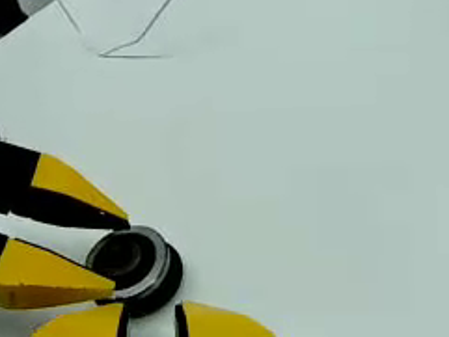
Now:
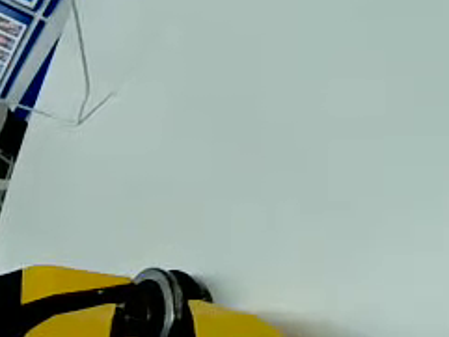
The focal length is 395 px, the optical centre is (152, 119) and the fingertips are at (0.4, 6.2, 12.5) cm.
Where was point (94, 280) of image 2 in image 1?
[100, 199]
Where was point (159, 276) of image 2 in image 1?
[157, 241]
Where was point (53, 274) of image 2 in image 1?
[66, 173]
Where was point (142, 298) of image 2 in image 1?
[133, 247]
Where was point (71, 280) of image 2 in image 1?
[81, 188]
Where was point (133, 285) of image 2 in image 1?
[129, 230]
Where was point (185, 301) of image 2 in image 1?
[171, 275]
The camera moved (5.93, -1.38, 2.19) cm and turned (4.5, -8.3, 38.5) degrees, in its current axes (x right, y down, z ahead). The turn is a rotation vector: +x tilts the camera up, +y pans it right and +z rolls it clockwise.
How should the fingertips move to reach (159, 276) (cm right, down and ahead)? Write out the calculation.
Same point in image 1: (157, 241)
Lens distortion: small
Corrected for the turn = (157, 241) rotated by (-4.5, 8.3, -38.5) degrees = (301, 227)
Disparity in x = 301 - 159 = 142 px
Pixels from centre = 301 - 152 = 149 px
Depth = (focal length * move right - pixels from centre * move ahead) / disparity = (395 * 5.93 - 149 * 2.19) / 142 = (2342.35 - 326.31) / 142 = 2016.04 / 142 = 14.2 cm
Right of the camera ≈ 0.3 cm
Down from the camera ≈ 6.0 cm
Offset = (right, down, depth) - fingertips = (0.3, 6.0, 14.2) - (0.4, 6.2, 12.5) = (-0.1, -0.2, 1.7) cm
Is that point where the fingertips would close? no
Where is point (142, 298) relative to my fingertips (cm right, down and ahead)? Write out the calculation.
Same point in image 1: (133, 247)
Lens distortion: noticeable, but triangulation still works here
Corrected for the turn = (133, 247) rotated by (-4.5, 8.3, -38.5) degrees = (285, 247)
Disparity in x = 285 - 142 = 143 px
Pixels from centre = 285 - 152 = 133 px
Depth = (focal length * move right - pixels from centre * move ahead) / disparity = (395 * 5.93 - 133 * 2.19) / 143 = (2342.35 - 291.27) / 143 = 2051.08 / 143 = 14.3 cm
Right of the camera ≈ -0.4 cm
Down from the camera ≈ 7.0 cm
Offset = (right, down, depth) - fingertips = (-0.4, 7.0, 14.3) - (0.4, 6.2, 12.5) = (-0.8, 0.8, 1.8) cm
Is that point where the fingertips would close? no
